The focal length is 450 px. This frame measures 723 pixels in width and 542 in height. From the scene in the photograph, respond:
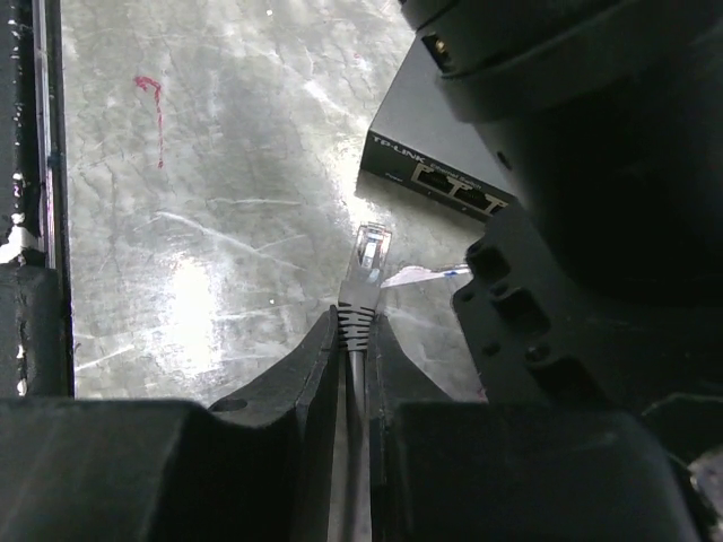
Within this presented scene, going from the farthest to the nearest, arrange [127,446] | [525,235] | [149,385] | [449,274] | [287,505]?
[449,274]
[149,385]
[525,235]
[287,505]
[127,446]

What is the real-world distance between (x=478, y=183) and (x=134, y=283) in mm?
121

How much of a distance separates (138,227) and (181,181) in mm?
22

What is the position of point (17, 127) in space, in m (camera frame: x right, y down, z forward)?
(-0.127, -0.051, 0.158)

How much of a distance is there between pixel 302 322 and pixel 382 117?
0.245 ft

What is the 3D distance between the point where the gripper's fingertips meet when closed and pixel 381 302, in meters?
0.015

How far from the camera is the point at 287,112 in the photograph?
175mm

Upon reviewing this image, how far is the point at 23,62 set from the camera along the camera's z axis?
16.5cm

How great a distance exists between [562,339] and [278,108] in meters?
0.146

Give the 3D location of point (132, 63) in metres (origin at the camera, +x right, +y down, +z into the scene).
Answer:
(-0.093, -0.080, 0.172)

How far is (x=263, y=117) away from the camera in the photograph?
0.173m

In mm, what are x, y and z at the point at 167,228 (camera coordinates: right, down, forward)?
(-71, -14, 156)

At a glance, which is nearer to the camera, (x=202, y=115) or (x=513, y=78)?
(x=513, y=78)

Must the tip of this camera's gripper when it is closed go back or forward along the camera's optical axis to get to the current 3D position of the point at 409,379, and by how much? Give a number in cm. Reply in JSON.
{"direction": "back", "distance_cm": 6.2}

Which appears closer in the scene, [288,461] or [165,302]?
[288,461]

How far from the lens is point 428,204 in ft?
0.562

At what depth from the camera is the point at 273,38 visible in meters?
0.183

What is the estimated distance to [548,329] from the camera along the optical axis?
0.073 metres

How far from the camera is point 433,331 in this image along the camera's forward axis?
15.8 cm

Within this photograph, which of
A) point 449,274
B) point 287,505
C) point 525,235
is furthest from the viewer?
point 449,274

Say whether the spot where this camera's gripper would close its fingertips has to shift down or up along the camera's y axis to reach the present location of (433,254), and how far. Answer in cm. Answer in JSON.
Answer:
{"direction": "up", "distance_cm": 2.4}

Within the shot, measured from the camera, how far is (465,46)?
50 mm

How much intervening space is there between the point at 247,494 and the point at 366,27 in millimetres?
194

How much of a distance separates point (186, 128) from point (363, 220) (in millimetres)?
76

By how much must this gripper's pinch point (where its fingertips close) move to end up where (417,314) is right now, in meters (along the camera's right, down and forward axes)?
(0.022, -0.002, 0.010)

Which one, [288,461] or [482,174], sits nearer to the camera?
[288,461]

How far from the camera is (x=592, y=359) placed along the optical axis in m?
0.060
